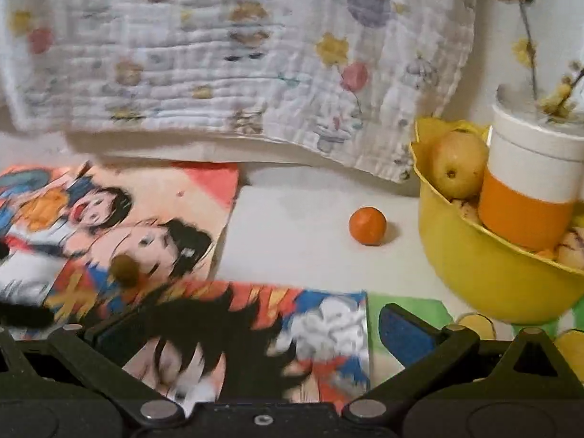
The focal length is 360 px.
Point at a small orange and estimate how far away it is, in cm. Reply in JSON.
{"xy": [367, 222], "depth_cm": 30.9}
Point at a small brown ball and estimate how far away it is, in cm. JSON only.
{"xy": [123, 267], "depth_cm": 27.9}
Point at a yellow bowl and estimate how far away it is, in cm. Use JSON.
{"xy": [507, 283], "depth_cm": 19.9}
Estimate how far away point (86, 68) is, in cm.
30.5
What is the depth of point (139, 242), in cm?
33.3
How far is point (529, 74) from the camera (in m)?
0.27
